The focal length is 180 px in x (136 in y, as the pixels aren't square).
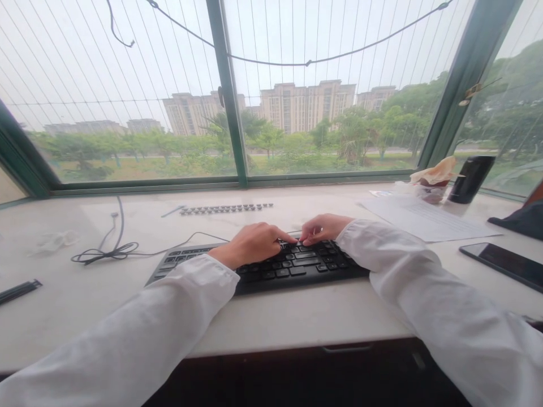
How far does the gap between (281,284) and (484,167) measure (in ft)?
2.50

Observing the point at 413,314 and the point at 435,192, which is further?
the point at 435,192

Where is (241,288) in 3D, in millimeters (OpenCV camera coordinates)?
(-46, 173, 275)

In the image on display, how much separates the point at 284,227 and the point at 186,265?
0.928ft

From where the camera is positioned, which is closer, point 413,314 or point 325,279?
point 413,314

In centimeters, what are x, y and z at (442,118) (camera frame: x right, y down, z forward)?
(76.0, -49.7, 73.4)

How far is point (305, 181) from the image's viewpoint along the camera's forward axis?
2.934 feet

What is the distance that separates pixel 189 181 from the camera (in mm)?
1736

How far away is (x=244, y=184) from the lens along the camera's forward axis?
86.1 centimetres

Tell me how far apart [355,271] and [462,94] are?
1037 mm

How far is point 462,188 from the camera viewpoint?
564mm

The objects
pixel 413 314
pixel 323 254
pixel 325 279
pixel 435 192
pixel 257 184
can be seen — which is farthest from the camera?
pixel 257 184

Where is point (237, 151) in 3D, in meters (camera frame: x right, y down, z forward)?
(-0.141, -0.297, 0.757)

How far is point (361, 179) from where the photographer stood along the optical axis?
3.006 ft

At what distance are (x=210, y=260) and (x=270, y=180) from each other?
2.242ft

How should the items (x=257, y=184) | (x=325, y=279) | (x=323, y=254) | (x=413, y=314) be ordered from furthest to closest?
1. (x=257, y=184)
2. (x=323, y=254)
3. (x=325, y=279)
4. (x=413, y=314)

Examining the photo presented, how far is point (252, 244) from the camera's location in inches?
11.20

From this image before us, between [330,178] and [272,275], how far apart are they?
76.2cm

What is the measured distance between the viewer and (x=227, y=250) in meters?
0.27

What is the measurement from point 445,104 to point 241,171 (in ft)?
3.13

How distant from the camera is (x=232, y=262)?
0.873 ft

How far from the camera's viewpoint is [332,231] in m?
0.32

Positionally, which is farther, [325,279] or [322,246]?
[322,246]
